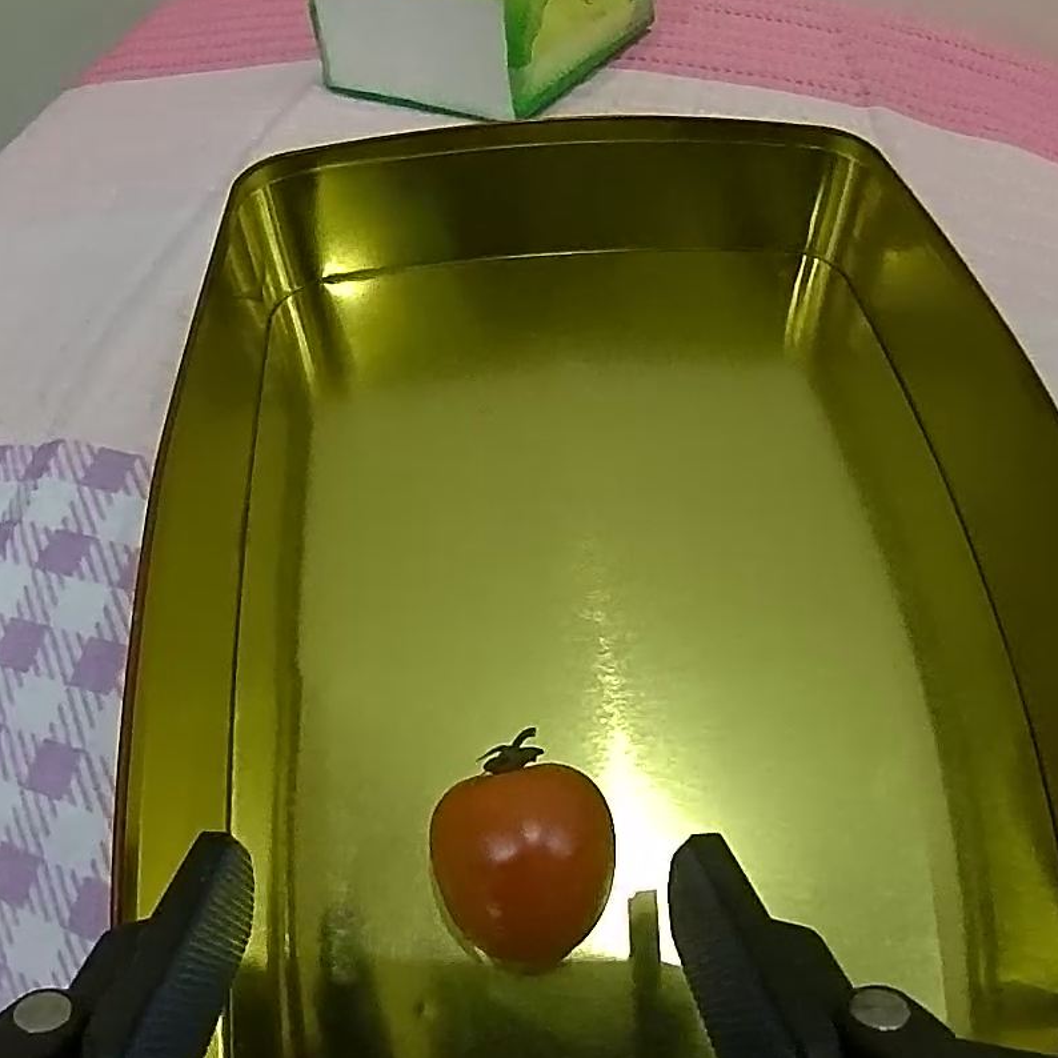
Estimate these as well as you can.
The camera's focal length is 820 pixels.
The red tomato at pixel (520, 840) is roughly 3 centimetres across.
From the lens, the red tomato at pixel (520, 840) is about 13 centimetres away.
Looking through the camera, the green tissue box is about 23 centimetres away.
The distance of the green tissue box at pixel (483, 9) from the red tomato at pixel (520, 840) is about 27 centimetres.
